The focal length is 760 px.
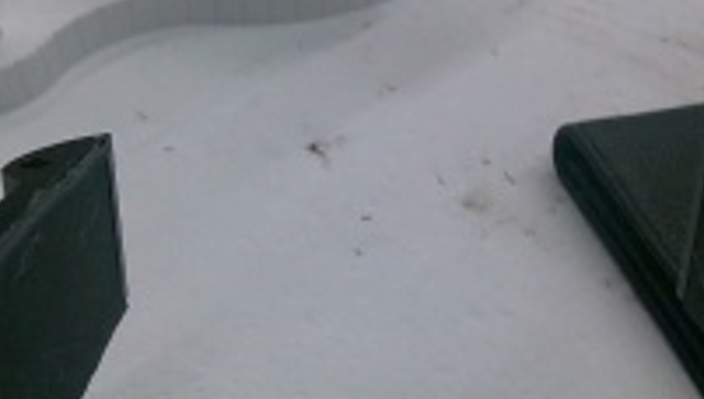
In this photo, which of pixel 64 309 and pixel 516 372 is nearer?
pixel 64 309

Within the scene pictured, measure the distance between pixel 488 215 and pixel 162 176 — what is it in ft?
0.313

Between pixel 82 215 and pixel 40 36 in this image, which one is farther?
pixel 40 36

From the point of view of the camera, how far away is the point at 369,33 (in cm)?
28.6

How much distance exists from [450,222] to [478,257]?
0.047 feet

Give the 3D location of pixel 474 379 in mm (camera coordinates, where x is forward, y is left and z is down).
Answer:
(177, -28, 41)

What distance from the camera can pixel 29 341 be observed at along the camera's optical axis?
77mm

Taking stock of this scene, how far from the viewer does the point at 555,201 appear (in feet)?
0.730

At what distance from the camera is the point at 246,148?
0.234 metres

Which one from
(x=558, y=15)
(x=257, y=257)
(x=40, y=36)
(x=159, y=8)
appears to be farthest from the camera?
(x=558, y=15)

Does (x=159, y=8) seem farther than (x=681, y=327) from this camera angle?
Yes

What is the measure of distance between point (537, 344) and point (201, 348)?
80 mm

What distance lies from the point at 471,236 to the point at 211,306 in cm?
7.3

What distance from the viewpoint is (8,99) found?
0.243m

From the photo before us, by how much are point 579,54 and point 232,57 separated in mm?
128

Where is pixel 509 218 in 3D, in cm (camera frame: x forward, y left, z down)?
(21.7, -4.4, 0.5)

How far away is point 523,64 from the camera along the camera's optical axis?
27.6 cm

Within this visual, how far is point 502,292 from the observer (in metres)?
0.197

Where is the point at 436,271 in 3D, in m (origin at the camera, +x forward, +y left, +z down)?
(0.201, -0.022, 0.019)

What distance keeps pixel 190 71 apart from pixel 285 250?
0.092 meters

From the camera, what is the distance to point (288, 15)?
0.288m

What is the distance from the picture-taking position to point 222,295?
192mm

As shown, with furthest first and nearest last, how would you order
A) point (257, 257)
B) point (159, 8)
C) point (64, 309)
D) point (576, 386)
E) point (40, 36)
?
point (159, 8) > point (40, 36) > point (257, 257) > point (576, 386) > point (64, 309)
